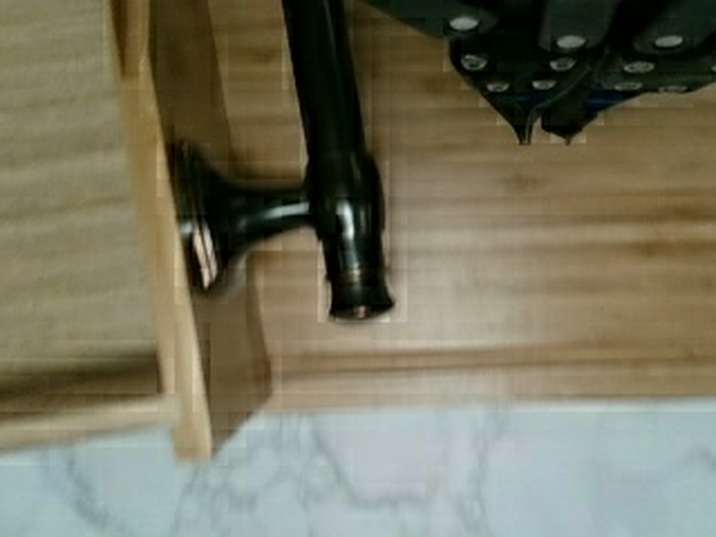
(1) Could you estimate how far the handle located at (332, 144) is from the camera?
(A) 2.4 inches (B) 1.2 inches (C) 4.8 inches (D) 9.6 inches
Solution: D
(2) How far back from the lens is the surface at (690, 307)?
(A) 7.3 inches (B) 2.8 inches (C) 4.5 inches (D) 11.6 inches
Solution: D
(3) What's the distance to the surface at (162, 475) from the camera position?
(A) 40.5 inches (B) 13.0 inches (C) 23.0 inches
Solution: B
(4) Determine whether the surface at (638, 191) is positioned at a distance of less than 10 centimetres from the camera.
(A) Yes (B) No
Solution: B
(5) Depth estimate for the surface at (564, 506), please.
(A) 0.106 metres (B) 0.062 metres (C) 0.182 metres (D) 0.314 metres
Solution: D
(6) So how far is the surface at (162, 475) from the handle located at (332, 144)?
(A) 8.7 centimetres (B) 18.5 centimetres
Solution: B
